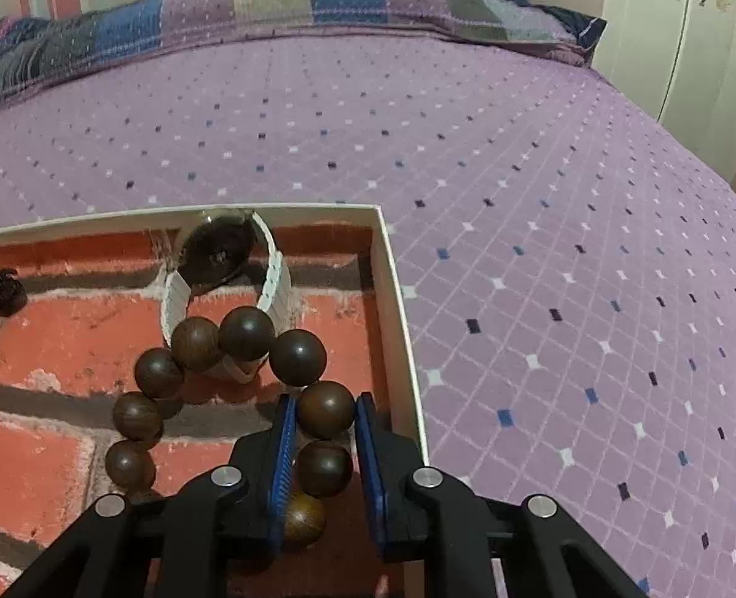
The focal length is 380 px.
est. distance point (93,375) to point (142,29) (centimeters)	83
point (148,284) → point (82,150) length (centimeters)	26
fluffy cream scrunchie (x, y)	Fluffy cream scrunchie not found
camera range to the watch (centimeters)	17
